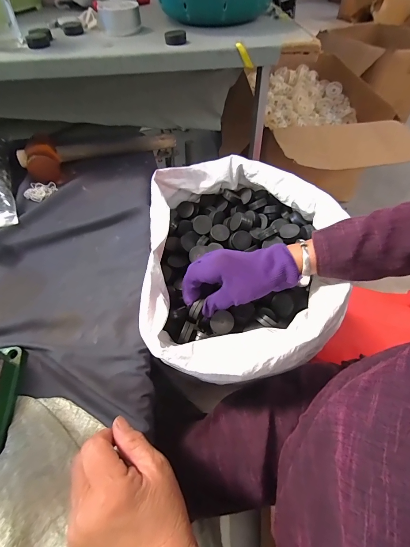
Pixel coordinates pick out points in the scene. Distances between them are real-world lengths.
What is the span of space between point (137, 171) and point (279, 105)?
0.90m

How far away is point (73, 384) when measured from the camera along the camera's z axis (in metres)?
0.31

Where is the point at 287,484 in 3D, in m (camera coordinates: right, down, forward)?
(0.076, 0.194, 0.255)

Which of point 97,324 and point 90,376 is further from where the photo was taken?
point 97,324

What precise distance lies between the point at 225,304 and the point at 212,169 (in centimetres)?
27.2

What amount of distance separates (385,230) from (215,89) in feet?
1.65

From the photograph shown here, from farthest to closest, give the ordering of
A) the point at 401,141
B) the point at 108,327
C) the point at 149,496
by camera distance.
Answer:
the point at 401,141, the point at 108,327, the point at 149,496

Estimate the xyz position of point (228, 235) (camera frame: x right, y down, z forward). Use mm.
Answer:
(41, -66, 478)

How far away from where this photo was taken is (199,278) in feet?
1.12

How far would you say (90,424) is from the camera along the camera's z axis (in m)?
0.28

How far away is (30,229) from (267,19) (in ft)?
1.86

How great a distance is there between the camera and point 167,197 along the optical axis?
50.4cm

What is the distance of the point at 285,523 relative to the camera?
0.25m

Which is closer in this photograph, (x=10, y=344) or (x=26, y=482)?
(x=26, y=482)

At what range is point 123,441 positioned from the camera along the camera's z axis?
0.24 metres

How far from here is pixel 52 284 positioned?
1.280 feet

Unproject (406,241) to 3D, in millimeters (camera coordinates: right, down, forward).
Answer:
(223, -35, 307)

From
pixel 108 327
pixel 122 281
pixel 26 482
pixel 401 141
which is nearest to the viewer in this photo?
pixel 26 482

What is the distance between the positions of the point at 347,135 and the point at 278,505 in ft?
3.14

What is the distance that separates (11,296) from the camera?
14.80 inches

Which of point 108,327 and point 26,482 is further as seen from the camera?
point 108,327

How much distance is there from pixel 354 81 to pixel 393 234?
1.21 metres

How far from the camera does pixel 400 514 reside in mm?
175
